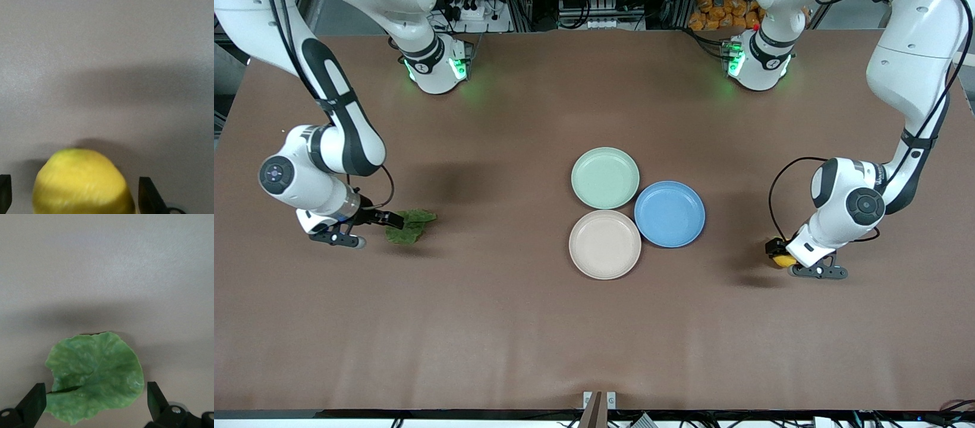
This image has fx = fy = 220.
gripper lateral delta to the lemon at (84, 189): Right 0.008 meters.
